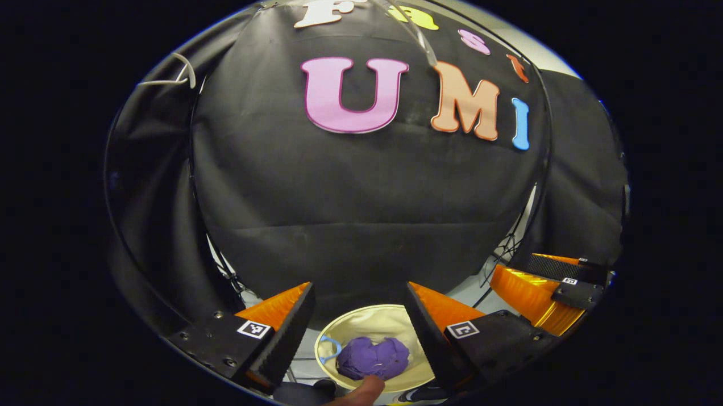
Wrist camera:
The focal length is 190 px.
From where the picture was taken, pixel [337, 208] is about 52 cm away.
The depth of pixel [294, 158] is 45 cm.
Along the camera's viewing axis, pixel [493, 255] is 113 cm out.
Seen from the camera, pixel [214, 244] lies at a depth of 48 cm.
